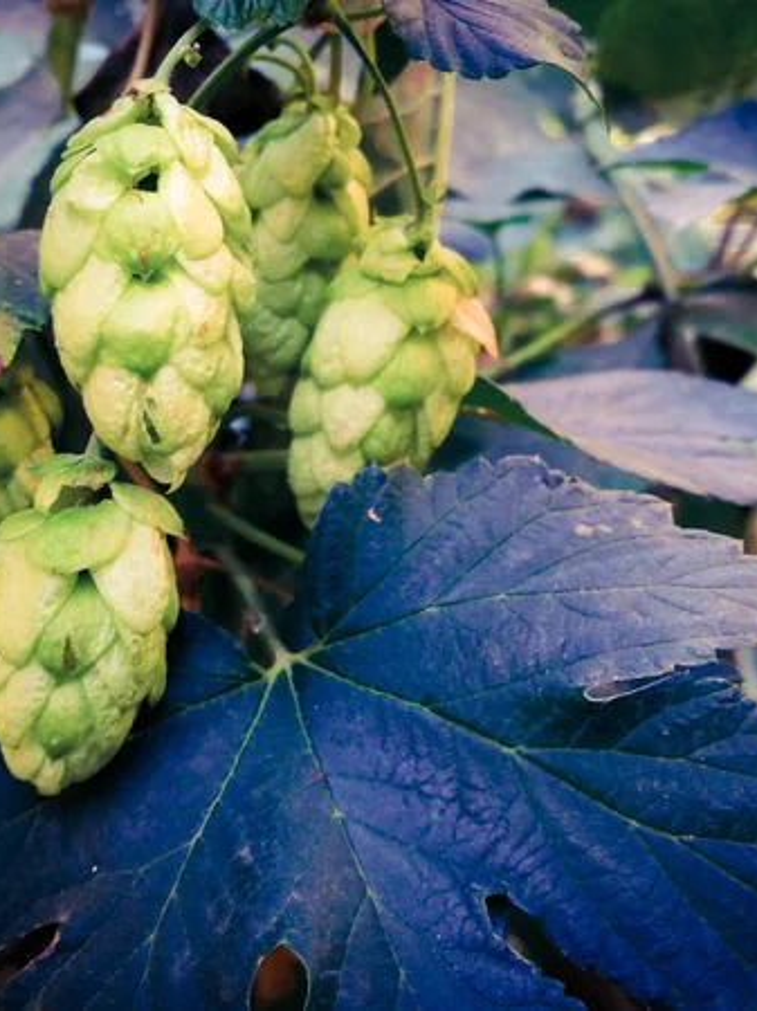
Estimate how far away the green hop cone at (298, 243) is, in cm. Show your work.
Endpoints: (291, 101), (296, 369)
True size: about 3.6 cm
Apparent size = sqrt((296 - 291)^2 + (369 - 101)^2) = 268 px
Focal length: about 950 px
Depth = focal length * true size / apparent size = 950 * 3.6 / 268 = 12.8 cm
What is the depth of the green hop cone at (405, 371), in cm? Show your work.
Endpoints: (460, 255), (299, 513)
True size: about 3.8 cm
Apparent size = sqrt((460 - 299)^2 + (513 - 255)^2) = 304 px
Depth = focal length * true size / apparent size = 950 * 3.8 / 304 = 11.9 cm
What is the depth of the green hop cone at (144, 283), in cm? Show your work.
Endpoints: (159, 80), (159, 484)
True size: about 4.1 cm
Apparent size = 484 - 80 = 404 px
Depth = focal length * true size / apparent size = 950 * 4.1 / 404 = 9.6 cm
